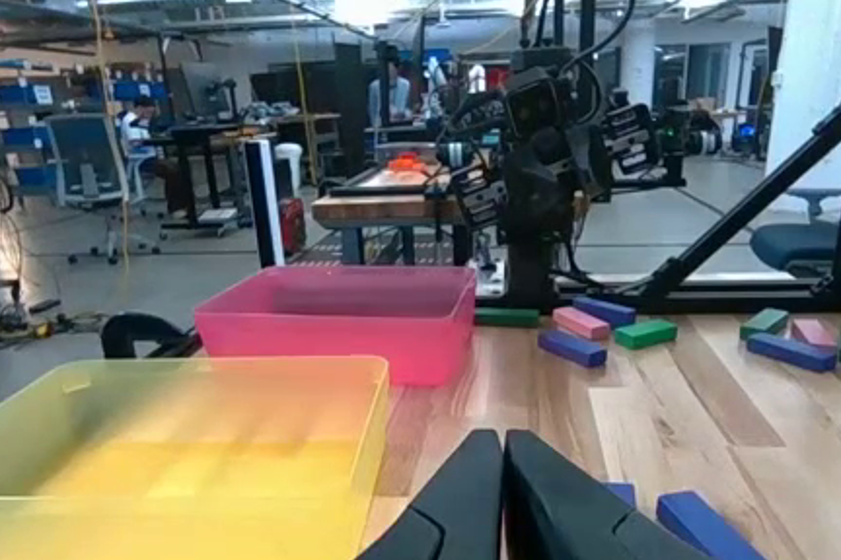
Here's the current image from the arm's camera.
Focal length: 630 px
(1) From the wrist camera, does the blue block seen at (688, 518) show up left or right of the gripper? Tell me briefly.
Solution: Should be right.
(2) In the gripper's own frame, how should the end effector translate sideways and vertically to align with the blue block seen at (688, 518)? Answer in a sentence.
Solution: The gripper should go 5 inches to the right and 6 inches down.
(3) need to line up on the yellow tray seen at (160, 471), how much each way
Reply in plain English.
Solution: 9 inches to the left and 7 inches down in the gripper frame.
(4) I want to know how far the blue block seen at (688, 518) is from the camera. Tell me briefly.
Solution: Estimated at 14 inches.
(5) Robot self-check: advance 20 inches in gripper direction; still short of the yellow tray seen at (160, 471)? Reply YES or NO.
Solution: NO
